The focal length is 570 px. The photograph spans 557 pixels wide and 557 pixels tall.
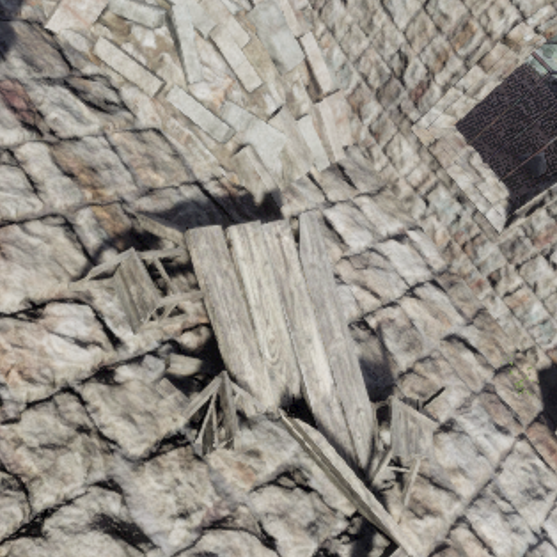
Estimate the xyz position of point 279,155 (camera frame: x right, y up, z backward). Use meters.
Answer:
(-0.03, 1.62, -8.02)

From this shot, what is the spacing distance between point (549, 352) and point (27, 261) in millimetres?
7429

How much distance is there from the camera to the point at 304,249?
5868 millimetres

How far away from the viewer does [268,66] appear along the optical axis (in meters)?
8.26

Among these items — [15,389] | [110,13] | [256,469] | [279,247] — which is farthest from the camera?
[110,13]

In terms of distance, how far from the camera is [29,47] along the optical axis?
6.59 meters

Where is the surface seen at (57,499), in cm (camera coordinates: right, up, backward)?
(-171, -171, -407)

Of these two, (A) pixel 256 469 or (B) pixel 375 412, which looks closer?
(A) pixel 256 469

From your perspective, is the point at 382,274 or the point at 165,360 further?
the point at 382,274

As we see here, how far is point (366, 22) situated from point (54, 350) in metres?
7.05

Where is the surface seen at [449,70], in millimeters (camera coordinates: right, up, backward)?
(2338, 2852, -8692)

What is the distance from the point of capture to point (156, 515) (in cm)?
444

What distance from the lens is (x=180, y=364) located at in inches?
207

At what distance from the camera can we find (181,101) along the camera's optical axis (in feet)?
23.7

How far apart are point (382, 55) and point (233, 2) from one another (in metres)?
2.50

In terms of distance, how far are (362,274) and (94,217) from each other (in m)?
3.73

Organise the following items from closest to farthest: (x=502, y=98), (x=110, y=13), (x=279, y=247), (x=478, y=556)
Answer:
(x=279, y=247), (x=478, y=556), (x=110, y=13), (x=502, y=98)

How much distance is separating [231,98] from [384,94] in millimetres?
2837

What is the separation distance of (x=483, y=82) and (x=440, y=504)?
5.76 meters

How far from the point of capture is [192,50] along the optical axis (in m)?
7.33

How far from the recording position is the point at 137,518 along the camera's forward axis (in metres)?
4.33

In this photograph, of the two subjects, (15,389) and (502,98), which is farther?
(502,98)

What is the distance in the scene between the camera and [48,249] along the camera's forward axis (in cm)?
530
